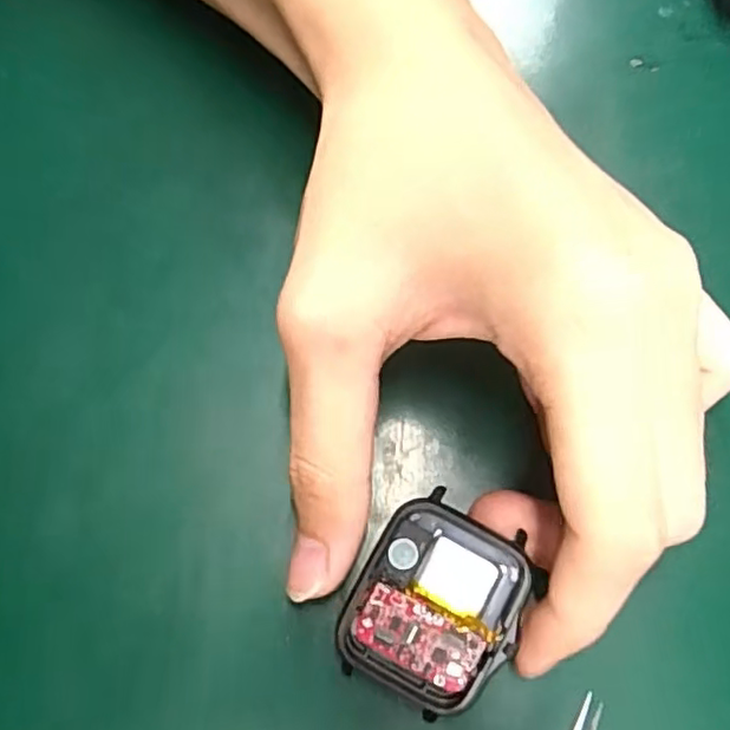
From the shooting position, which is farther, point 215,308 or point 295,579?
point 215,308

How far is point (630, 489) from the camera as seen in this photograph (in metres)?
0.136

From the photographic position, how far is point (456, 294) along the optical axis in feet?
0.499

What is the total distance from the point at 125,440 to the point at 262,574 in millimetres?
50

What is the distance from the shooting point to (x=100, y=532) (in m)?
0.186

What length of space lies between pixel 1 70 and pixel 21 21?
0.021 meters

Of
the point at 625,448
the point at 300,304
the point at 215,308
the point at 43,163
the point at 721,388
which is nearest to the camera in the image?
the point at 625,448

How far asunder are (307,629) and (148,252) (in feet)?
0.379

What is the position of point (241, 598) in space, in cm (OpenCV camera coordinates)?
(-3.1, 5.9, 18.5)

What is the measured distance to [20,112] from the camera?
23.2 centimetres

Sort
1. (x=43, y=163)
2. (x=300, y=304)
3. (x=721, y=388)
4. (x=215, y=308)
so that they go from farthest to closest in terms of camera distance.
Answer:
(x=43, y=163) → (x=215, y=308) → (x=721, y=388) → (x=300, y=304)

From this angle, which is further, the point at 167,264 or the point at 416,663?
the point at 167,264

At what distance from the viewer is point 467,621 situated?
0.563 feet

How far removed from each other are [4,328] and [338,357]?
10.5 cm

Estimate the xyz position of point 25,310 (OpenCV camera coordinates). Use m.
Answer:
(-0.095, -0.015, 0.209)

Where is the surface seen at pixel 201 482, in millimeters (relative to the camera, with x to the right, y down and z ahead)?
(-42, 30, 188)

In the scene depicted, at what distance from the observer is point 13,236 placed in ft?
0.717

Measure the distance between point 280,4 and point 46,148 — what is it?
0.092 metres

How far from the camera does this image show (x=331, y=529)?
16.7cm

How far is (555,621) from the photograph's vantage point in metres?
0.153

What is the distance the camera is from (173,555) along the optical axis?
0.606ft
